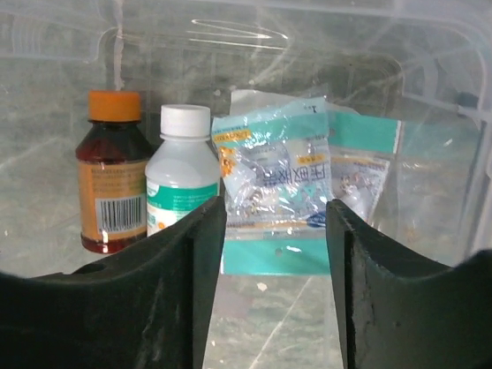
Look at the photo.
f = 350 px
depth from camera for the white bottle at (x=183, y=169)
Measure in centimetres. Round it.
The white bottle at (x=183, y=169) lies at roughly 20 cm from the camera.
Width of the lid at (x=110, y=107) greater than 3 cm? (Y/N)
N
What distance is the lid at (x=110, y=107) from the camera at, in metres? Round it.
Measured from the camera, the lid at (x=110, y=107) is 0.20 m away.
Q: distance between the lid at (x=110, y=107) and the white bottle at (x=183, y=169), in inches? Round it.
The straight-line distance between the lid at (x=110, y=107) and the white bottle at (x=183, y=169) is 2 in.
